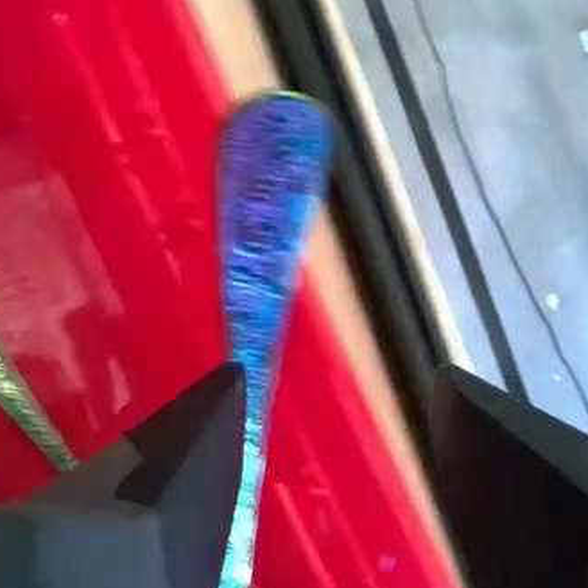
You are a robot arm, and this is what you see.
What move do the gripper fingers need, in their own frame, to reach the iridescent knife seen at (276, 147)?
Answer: left: 1.2 cm, then up: 4.3 cm, then forward: 0.3 cm
